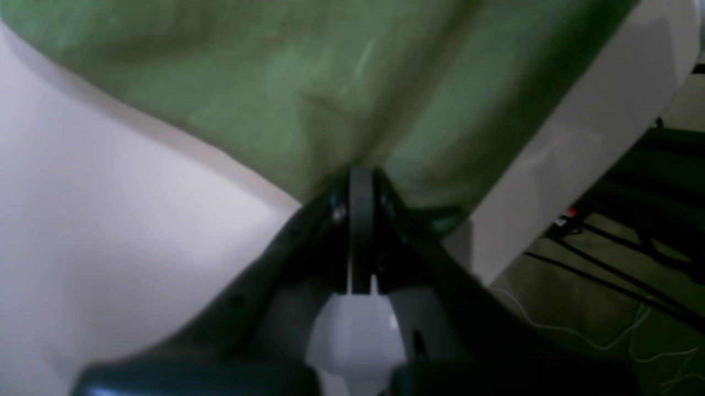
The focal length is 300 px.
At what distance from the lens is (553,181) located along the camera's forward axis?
0.395ft

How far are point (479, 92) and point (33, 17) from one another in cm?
16.1

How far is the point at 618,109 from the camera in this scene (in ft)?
0.36

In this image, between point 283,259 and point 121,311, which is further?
point 121,311

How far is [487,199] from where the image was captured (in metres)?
0.13

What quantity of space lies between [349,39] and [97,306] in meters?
0.18

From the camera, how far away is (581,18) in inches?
3.92

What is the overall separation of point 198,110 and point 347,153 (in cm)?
6.4

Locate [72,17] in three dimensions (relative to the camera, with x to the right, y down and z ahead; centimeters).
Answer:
(-10.0, -6.4, 10.2)

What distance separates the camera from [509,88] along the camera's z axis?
0.11m

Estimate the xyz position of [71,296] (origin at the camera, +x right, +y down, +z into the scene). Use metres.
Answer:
(-0.143, 0.048, 0.147)

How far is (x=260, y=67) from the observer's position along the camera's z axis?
0.12 metres

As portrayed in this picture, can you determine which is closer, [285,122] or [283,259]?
[283,259]

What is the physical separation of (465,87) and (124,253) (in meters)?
0.17

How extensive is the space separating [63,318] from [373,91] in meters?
0.19

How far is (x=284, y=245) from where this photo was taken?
0.08m

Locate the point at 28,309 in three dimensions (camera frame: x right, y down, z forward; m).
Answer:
(-0.166, 0.055, 0.146)

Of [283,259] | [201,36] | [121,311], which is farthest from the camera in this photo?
[121,311]

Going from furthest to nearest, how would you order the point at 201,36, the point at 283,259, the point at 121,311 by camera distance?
the point at 121,311, the point at 201,36, the point at 283,259

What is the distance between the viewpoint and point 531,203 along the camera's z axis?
0.12 metres

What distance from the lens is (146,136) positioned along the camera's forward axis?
12.6 cm

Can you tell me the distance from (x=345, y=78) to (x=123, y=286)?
147 millimetres
